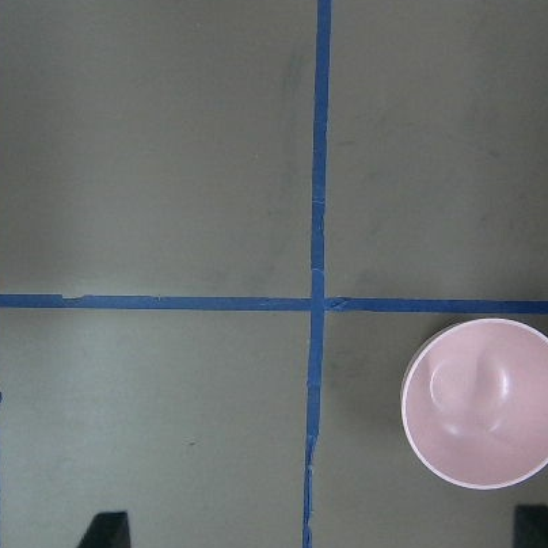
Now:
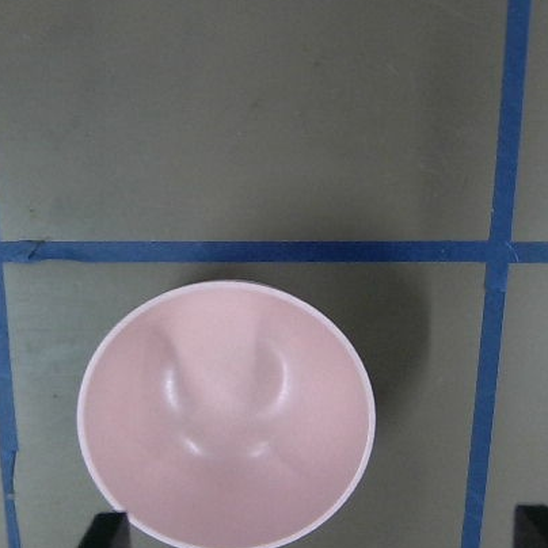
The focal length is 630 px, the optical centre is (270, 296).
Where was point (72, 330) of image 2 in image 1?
[362, 354]
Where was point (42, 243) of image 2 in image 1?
[349, 299]
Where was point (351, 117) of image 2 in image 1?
[539, 228]
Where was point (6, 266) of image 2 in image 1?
[326, 313]
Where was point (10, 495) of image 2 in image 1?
[309, 466]
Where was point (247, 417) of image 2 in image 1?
[469, 412]
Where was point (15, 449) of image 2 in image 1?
[317, 433]
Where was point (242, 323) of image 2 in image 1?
[470, 351]
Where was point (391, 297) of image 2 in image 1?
out of view
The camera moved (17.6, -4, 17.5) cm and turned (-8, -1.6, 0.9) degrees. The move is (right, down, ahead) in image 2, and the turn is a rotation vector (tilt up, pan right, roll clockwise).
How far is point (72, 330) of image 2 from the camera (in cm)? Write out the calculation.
Match in image 1: (362, 354)
Lens distortion: small
Without the rotation = (362, 354) rotated by (8, 1.6, -0.9) degrees = (380, 264)
Shift in x = 380 - 72 = 308 px
Pixels from centre = 380 - 270 = 110 px
Depth = (focal length * move right - pixels from centre * move ahead) / shift = (630 * 17.6 - 110 * 17.5) / 308 = (11088 - 1925) / 308 = 9163 / 308 = 29.8 cm
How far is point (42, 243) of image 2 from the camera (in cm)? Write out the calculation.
Match in image 1: (349, 299)
Lens distortion: small
Without the rotation = (349, 299) rotated by (8, 1.6, -0.9) degrees = (367, 209)
Shift in x = 367 - 42 = 325 px
Pixels from centre = 367 - 270 = 97 px
Depth = (focal length * move right - pixels from centre * move ahead) / shift = (630 * 17.6 - 97 * 17.5) / 325 = (11088 - 1697.5) / 325 = 9390.5 / 325 = 28.9 cm
